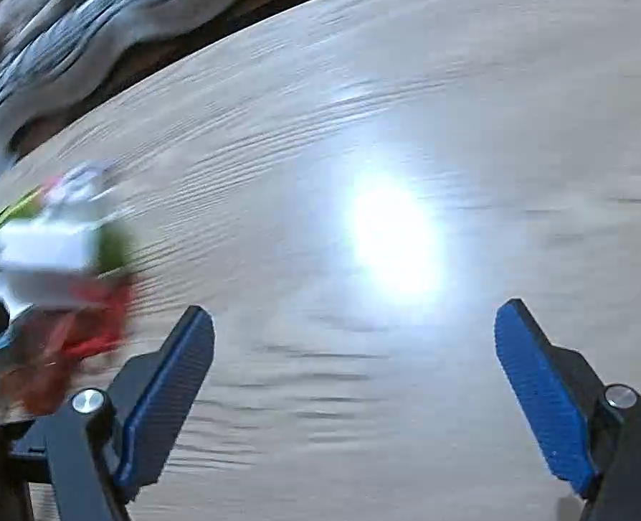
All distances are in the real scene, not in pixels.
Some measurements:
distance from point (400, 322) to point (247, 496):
11.3 centimetres
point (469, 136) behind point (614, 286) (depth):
7.9 centimetres
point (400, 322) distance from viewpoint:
20.7 centimetres
